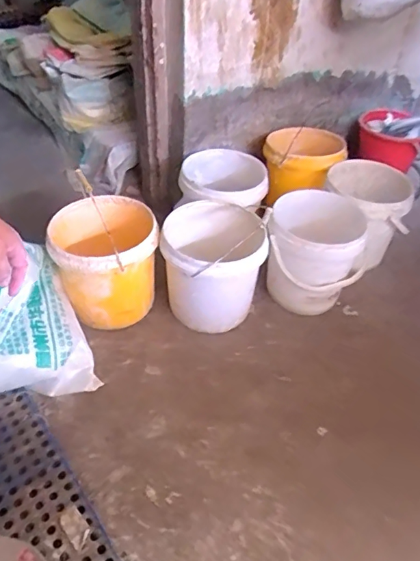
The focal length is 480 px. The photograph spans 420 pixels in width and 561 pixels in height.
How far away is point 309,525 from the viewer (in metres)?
0.967

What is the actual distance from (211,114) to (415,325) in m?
0.894

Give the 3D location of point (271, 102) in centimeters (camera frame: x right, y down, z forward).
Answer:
(22.0, -63.9, 170.6)

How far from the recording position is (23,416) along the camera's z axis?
1074mm

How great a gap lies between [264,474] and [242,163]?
0.913 metres

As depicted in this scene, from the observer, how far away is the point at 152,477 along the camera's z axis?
1.015m

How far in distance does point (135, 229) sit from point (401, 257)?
33.81 inches

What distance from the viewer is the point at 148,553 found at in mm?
907

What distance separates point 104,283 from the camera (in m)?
1.162

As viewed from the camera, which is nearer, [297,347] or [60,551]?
[60,551]

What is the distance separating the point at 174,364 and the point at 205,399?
0.129 metres

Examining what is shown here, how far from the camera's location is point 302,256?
124.1cm

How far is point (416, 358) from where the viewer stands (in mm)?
1334

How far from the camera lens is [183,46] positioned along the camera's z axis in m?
1.336

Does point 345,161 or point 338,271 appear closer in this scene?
point 338,271

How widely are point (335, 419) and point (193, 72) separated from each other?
3.394ft

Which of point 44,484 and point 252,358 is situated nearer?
point 44,484

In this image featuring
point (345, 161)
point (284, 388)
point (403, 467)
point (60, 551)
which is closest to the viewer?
point (60, 551)

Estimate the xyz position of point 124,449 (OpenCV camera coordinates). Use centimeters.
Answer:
(-18.5, 36.3, 105.6)

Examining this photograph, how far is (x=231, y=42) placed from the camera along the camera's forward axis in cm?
140.3

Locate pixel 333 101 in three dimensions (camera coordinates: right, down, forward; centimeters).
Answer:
(51.7, -74.8, 198.9)

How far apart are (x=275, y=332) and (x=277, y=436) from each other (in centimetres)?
30.3

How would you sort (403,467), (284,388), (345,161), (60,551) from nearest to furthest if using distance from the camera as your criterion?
(60,551) → (403,467) → (284,388) → (345,161)
